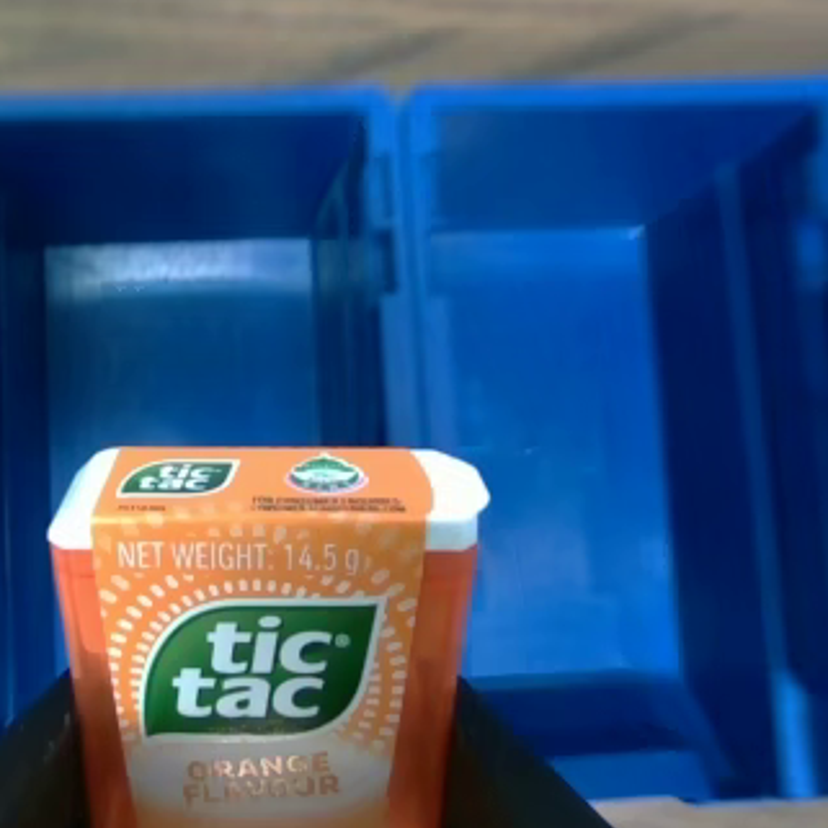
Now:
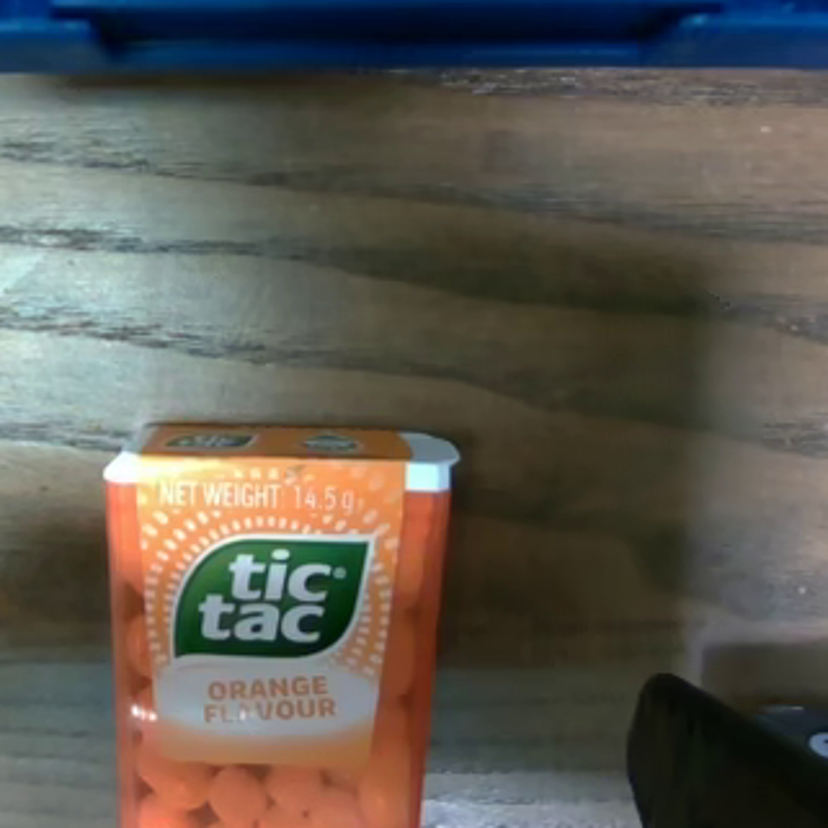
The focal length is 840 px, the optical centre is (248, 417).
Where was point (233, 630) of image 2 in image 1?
moved
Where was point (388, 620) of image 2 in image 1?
moved
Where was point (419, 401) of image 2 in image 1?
out of view
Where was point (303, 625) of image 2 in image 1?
moved
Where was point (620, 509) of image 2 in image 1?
out of view
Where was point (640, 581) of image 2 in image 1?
out of view
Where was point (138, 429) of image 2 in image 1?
out of view
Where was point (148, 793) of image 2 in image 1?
out of view
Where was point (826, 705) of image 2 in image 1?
out of view
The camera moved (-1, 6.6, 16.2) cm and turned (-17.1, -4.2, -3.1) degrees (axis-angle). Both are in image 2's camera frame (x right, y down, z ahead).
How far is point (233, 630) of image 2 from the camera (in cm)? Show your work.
Match in image 1: it moved, so can't triangulate
Depth by eye ≈ 9.4 cm
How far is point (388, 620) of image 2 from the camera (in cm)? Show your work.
Match in image 1: it moved, so can't triangulate
Depth by eye ≈ 9.3 cm
